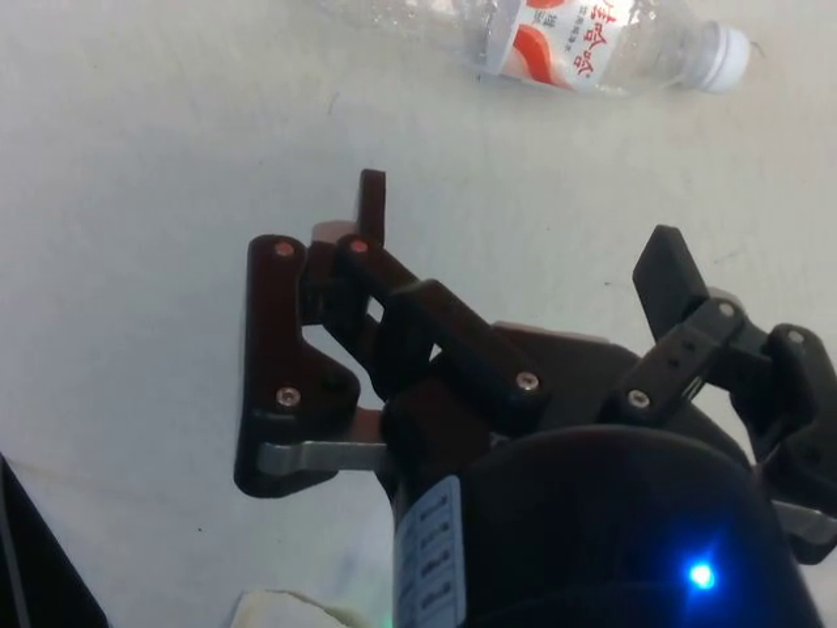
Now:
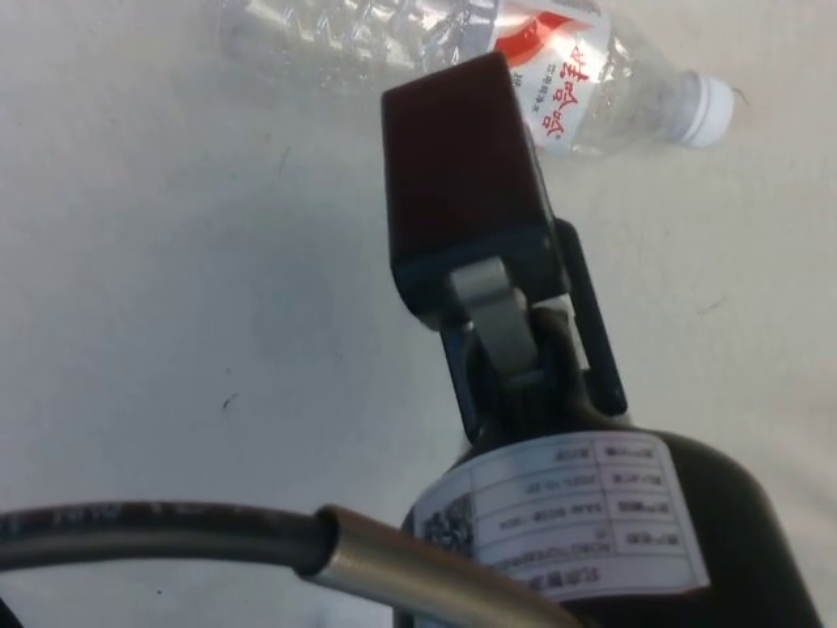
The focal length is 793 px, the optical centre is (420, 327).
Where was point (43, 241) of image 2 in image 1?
[112, 177]
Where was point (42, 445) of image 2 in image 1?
[100, 376]
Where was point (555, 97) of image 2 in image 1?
[585, 37]
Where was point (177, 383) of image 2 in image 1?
[226, 319]
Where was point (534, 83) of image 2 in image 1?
[567, 23]
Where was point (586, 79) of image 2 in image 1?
[614, 21]
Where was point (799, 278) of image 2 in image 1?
[812, 228]
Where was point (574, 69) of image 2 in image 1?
[604, 12]
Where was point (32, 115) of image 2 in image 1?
[108, 57]
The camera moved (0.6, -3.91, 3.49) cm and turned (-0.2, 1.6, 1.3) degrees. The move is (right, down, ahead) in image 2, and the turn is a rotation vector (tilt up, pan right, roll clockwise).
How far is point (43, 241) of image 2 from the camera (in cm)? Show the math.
Same point in image 1: (112, 177)
Lens distortion: small
With the camera's turn undone = (112, 177) rotated by (0.2, -1.6, -1.3) degrees = (83, 180)
Shift in y = 180 - 241 = -61 px
Pixels from centre = 180 - 327 = -147 px
Depth = (focal length * move down - pixels from centre * move ahead) / shift = (793 * (-3.91) - (-147) * 3.49) / (-61) = (-3100.63 - (-513.03)) / (-61) = -2587.6 / (-61) = 42.4 cm
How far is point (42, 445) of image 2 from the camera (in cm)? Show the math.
Same point in image 1: (100, 376)
Lens distortion: small
With the camera's turn undone = (100, 376) rotated by (0.2, -1.6, -1.3) degrees = (75, 381)
Shift in y = 381 - 445 = -64 px
Pixels from centre = 381 - 327 = 54 px
Depth = (focal length * move down - pixels from centre * move ahead) / shift = (793 * (-3.91) - 54 * 3.49) / (-64) = (-3100.63 - 188.46) / (-64) = -3289.09 / (-64) = 51.4 cm
